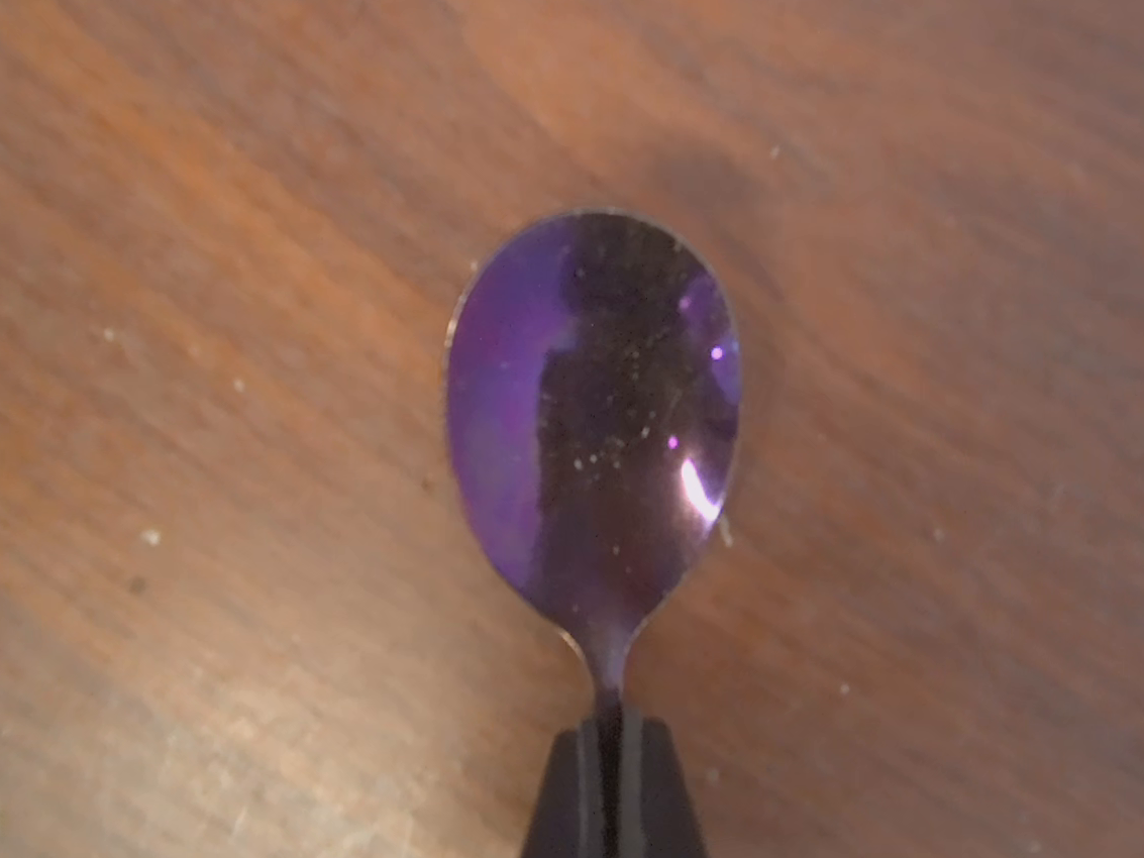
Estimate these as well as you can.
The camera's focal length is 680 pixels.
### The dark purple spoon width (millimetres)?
Width-wise, the dark purple spoon comes in at 38 mm.

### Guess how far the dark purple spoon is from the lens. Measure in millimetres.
From the viewpoint of this photo, the dark purple spoon is 90 mm away.

